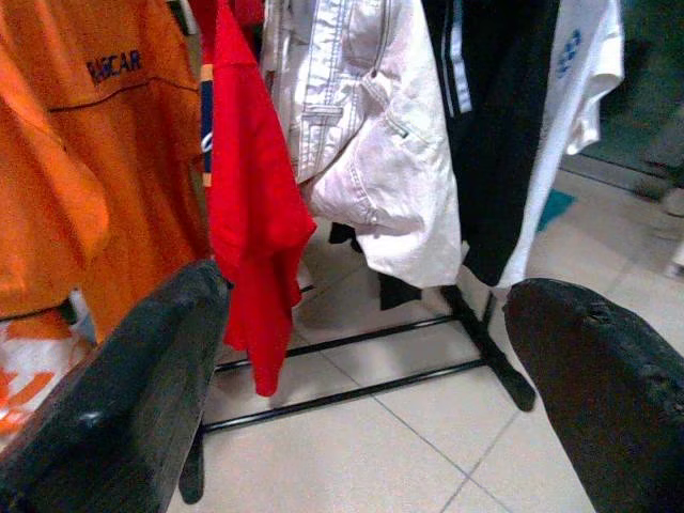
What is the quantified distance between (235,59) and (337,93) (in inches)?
6.84

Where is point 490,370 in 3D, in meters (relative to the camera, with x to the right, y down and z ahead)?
(0.320, 0.264, 0.952)

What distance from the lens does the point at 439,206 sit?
1.617ft

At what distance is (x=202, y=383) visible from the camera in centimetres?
8.5

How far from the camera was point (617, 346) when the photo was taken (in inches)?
2.72

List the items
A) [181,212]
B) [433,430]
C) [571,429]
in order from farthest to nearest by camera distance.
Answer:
[433,430], [181,212], [571,429]

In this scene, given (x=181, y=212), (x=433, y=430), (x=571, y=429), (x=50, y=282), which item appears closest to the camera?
(x=571, y=429)

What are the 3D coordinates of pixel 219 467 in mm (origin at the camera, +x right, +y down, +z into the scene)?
(-229, 400, 794)

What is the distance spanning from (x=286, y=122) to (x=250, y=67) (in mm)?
158

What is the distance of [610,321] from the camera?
7.4 cm

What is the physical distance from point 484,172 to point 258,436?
2.111 ft

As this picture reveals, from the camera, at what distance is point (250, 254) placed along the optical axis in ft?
1.537

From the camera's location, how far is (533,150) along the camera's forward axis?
50.4 centimetres

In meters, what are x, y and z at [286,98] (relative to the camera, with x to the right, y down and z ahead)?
(-0.067, -0.176, 0.507)

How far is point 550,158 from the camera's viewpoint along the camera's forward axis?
1.818ft

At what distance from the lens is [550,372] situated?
0.287 feet

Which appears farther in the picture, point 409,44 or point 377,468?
point 377,468

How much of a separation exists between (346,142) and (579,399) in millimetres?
485

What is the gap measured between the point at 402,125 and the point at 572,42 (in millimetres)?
237

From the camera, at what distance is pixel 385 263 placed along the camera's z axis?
0.552m

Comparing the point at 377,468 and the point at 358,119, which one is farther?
the point at 377,468

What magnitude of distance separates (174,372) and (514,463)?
35.00 inches

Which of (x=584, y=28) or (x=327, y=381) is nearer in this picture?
(x=584, y=28)
